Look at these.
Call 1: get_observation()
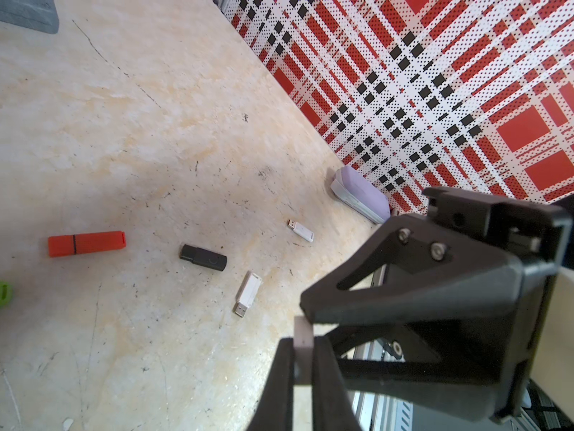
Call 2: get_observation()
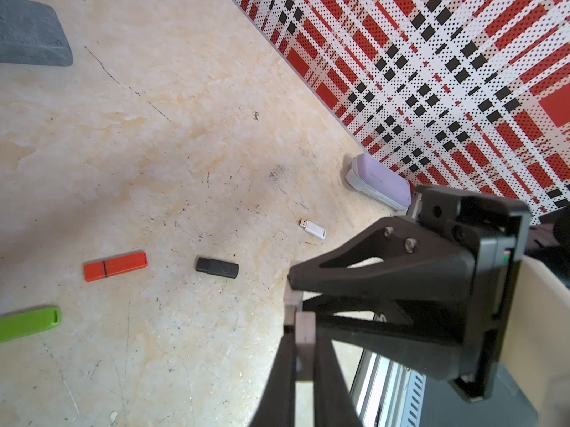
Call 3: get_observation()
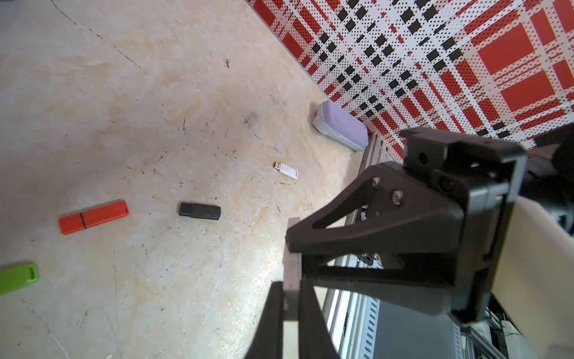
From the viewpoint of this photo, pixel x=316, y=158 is 476 millimetres away.
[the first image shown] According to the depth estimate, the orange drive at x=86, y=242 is 241 millimetres from the camera.
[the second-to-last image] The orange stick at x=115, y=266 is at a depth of 281 millimetres.
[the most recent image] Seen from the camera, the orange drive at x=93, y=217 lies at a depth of 220 millimetres.
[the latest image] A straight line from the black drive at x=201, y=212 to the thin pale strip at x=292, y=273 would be 227 millimetres long.
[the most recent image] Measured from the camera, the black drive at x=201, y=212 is 285 millimetres away.
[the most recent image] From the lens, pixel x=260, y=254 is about 325 millimetres away.
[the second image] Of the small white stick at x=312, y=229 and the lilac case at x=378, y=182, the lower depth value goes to the small white stick.
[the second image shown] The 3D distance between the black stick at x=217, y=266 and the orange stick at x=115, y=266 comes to 108 millimetres.
